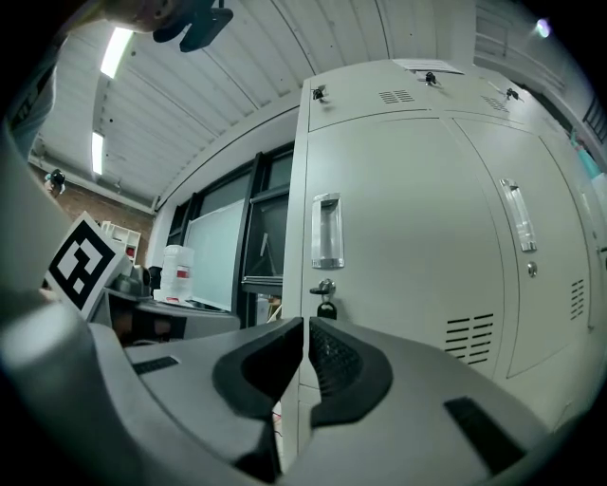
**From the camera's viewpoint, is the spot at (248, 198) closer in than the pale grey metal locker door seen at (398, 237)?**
no

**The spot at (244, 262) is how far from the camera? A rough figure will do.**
Looks like 1238 mm.

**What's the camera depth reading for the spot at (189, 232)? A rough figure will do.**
It's about 2134 mm away.

